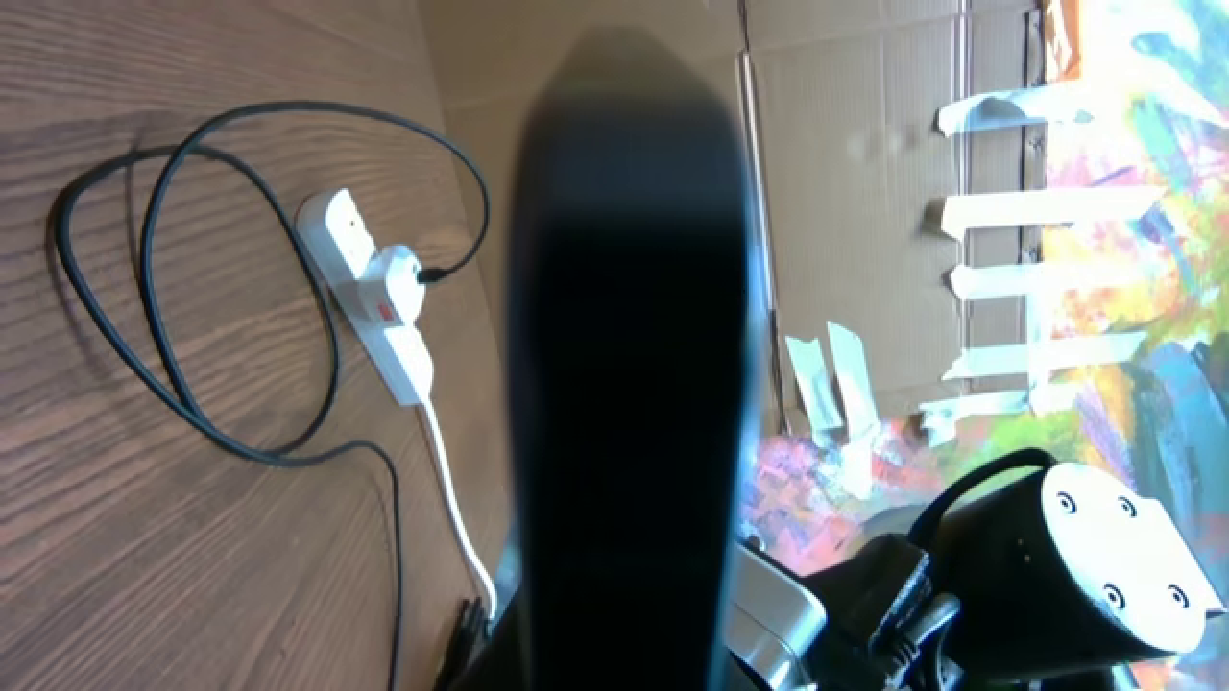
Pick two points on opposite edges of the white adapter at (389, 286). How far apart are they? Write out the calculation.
True size ≈ 6.5 cm
Endpoints: (345, 312), (417, 270)
Size in pixels = √((417 − 345)² + (312 − 270)²) = 83 px
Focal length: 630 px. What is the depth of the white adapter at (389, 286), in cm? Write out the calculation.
Distance from the camera = focal length × true size ÷ size in pixels = 630 × 6.5 ÷ 83 = 49.3 cm
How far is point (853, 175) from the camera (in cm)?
93.0
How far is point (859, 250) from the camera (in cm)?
96.9
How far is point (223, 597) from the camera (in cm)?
32.2
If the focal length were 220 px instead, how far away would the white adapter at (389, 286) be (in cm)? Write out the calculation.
Distance from the camera = focal length × true size ÷ size in pixels = 220 × 6.5 ÷ 83 = 17.2 cm
